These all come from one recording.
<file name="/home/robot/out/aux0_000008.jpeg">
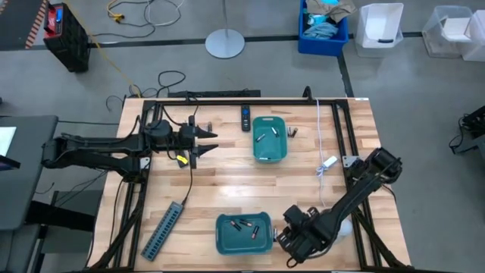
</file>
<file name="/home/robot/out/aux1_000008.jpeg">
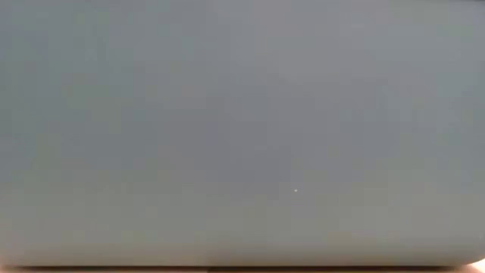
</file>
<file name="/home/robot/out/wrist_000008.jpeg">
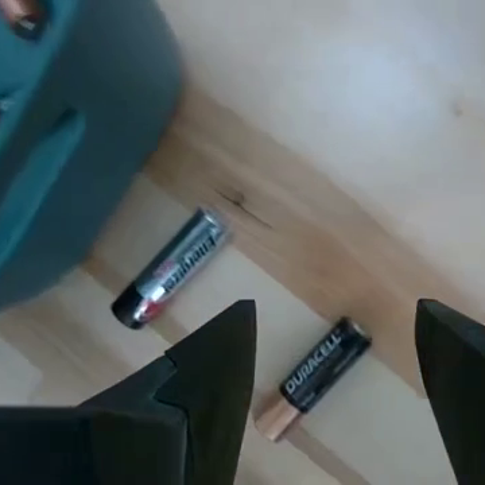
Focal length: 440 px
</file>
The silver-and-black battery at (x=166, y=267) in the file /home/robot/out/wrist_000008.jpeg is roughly 1.5 cm across.
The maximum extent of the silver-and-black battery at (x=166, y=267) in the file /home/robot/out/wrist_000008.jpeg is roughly 5.2 cm.
